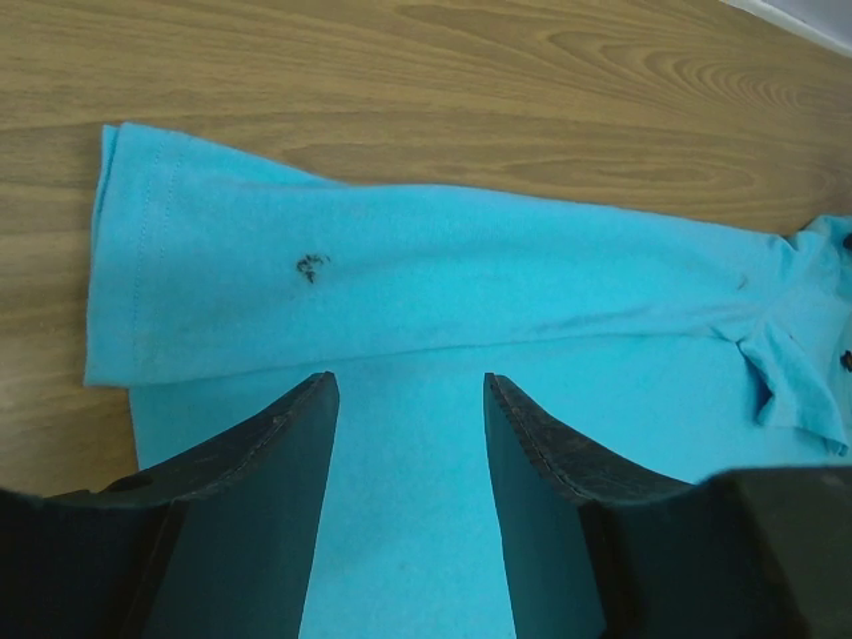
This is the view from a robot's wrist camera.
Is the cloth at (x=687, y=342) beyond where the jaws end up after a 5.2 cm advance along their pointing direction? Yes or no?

yes

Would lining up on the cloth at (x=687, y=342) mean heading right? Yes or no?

yes

